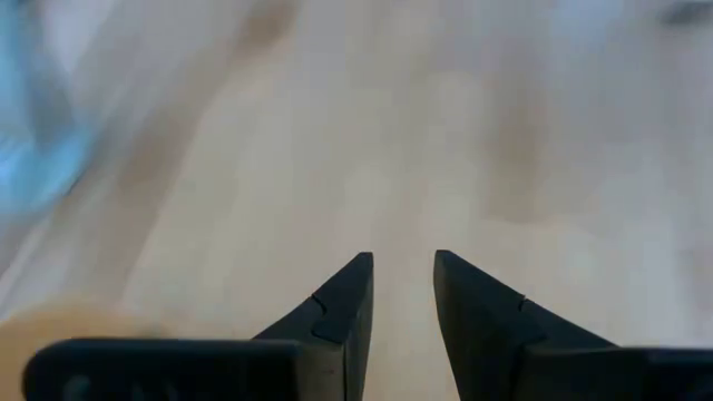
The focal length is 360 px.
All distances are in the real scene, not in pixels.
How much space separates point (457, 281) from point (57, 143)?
0.34 meters

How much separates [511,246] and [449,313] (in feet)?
0.63

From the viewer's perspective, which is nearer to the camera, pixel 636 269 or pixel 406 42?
pixel 636 269

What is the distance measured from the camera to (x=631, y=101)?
0.30 meters

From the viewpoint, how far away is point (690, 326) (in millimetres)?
237

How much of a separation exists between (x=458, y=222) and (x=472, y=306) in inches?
7.90

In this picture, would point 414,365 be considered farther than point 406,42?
No

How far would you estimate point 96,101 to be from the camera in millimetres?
312

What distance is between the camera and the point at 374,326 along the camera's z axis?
0.784 feet

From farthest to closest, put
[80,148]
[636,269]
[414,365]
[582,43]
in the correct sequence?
[582,43], [80,148], [636,269], [414,365]

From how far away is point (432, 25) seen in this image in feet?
1.12

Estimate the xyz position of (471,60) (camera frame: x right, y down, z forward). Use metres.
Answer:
(0.102, -0.130, 0.325)

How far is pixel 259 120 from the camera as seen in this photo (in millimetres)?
303

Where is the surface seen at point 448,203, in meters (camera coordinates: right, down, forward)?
(0.067, -0.001, 0.272)

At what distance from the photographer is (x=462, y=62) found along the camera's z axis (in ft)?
1.06

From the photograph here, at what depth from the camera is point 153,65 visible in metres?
0.33

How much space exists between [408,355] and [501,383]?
0.18m

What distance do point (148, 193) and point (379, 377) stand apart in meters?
0.22

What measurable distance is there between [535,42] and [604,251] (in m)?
0.20

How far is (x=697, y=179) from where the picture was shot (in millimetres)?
277

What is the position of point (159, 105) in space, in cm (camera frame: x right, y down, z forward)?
(-17.4, -8.6, 31.1)

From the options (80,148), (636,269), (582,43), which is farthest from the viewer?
(582,43)

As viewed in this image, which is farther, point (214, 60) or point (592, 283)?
point (214, 60)
